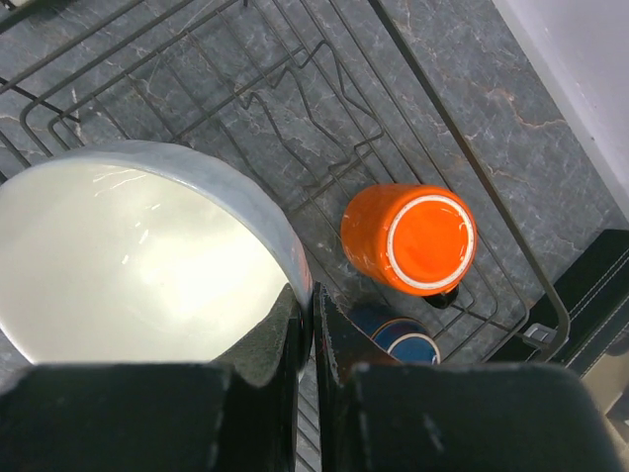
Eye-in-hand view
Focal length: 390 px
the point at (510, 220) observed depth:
0.294 m
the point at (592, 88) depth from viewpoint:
0.423 m
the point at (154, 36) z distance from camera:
0.323 m
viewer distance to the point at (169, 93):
0.330 m
